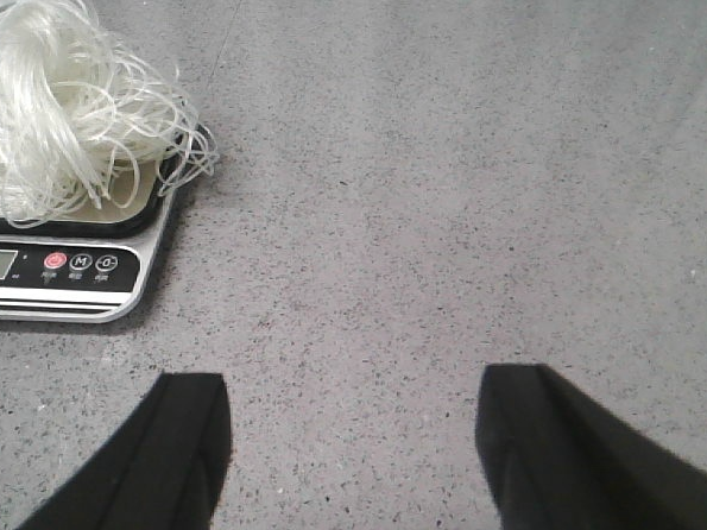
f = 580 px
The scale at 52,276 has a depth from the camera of 0.326 m.
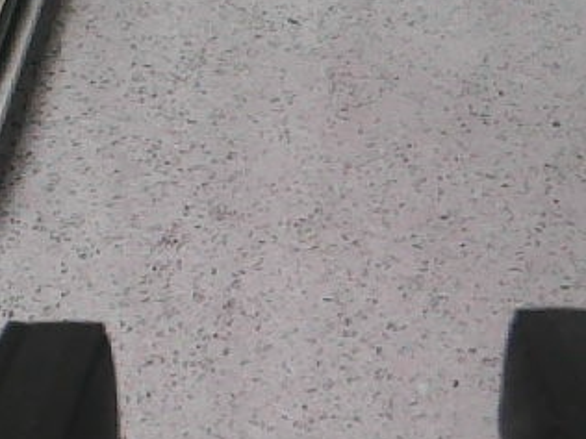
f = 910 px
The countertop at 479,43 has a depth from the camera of 0.413 m.
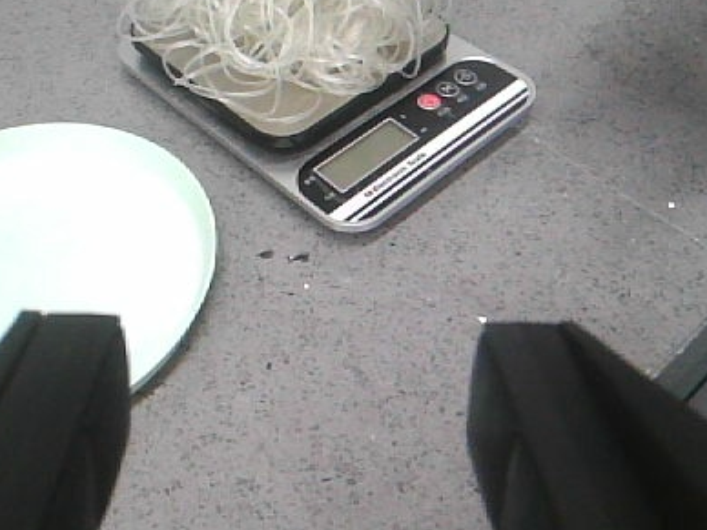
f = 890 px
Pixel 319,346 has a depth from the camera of 0.393 m.
